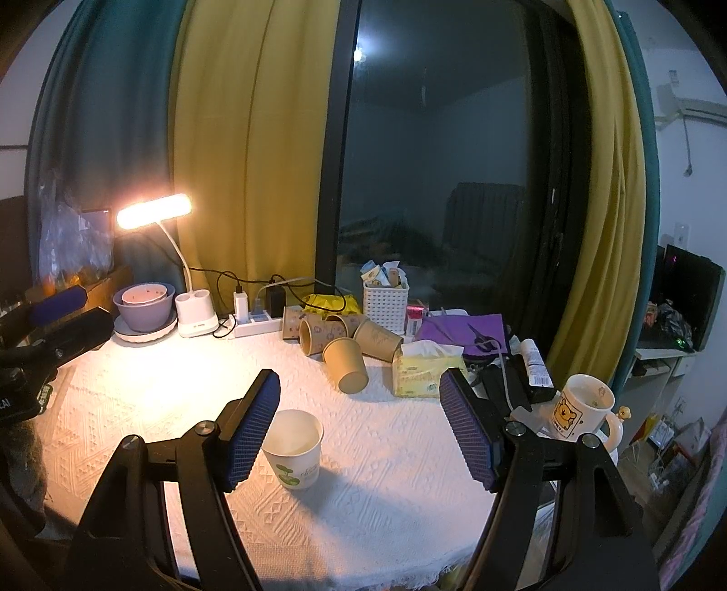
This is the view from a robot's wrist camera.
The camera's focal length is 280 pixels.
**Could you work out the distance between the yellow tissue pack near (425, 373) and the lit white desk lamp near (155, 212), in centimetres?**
Roughly 54.9 centimetres.

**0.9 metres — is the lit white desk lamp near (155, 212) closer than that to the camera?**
yes

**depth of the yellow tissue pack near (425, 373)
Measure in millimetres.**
The depth is 429 millimetres.

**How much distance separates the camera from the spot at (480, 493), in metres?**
About 0.258 metres from the camera.

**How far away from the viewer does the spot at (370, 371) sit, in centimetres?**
The depth is 51.1 centimetres.

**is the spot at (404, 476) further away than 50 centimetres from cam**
no

